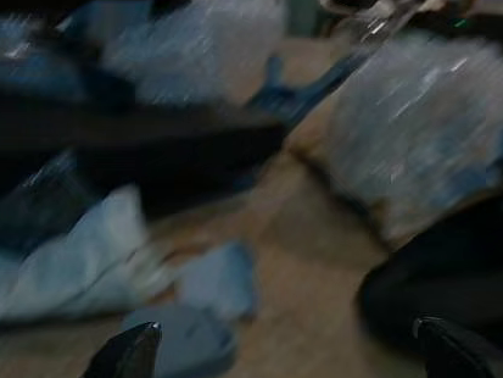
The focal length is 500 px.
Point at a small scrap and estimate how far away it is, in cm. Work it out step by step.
Pixel: (216, 284)
Endpoints: (175, 281), (256, 281)
Span in the image = 256 - 175 = 81 px
Physical span ≈ 3.2 cm
Distance from the camera = focal length × physical span / span in the image = 500 × 3.2 / 81 = 19.8 cm
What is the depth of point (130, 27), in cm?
29.9
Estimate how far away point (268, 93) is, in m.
0.31
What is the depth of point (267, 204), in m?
0.26
